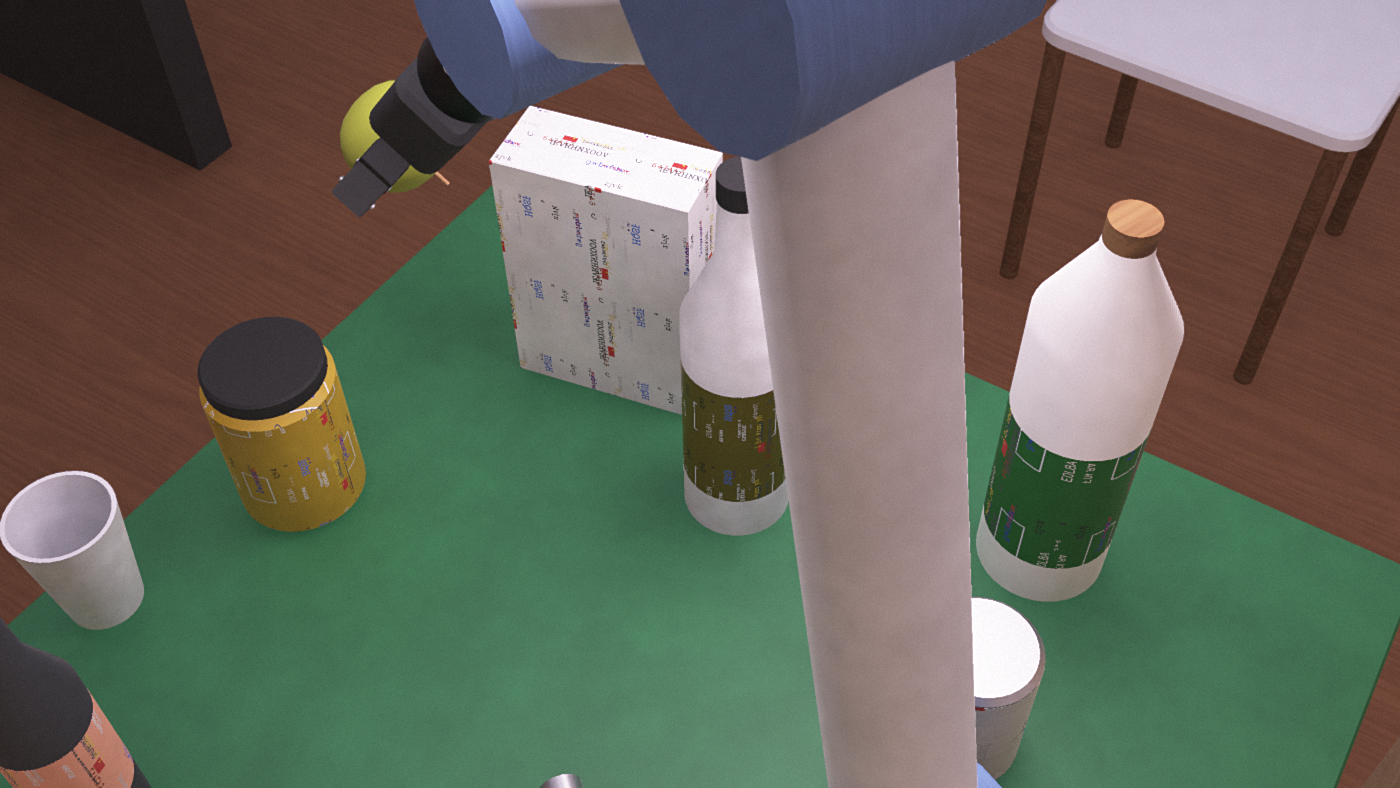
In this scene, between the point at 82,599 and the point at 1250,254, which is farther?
the point at 1250,254

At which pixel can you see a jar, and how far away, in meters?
[282, 423], 0.945 meters

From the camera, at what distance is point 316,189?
2.405 m

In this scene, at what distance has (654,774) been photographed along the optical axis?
2.988 ft

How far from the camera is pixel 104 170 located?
8.011ft

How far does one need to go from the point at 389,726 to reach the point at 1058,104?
1.936 m

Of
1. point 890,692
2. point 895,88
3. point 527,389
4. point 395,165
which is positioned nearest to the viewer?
point 895,88

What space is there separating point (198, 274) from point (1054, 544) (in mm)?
1702

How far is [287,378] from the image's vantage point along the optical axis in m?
0.946

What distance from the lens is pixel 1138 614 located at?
0.983 metres

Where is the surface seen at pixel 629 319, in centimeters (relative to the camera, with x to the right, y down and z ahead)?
(-5.1, -5.3, 104.2)

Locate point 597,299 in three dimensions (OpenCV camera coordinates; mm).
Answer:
(-73, -68, 1039)

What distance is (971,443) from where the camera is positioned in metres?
1.081

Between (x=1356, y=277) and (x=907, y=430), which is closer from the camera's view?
(x=907, y=430)

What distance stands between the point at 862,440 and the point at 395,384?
26.98 inches

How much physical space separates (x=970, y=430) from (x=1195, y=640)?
22.2cm

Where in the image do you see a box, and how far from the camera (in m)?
(602,250), 0.999 m

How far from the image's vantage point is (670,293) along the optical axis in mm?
1005

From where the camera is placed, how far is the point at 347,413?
3.305 ft
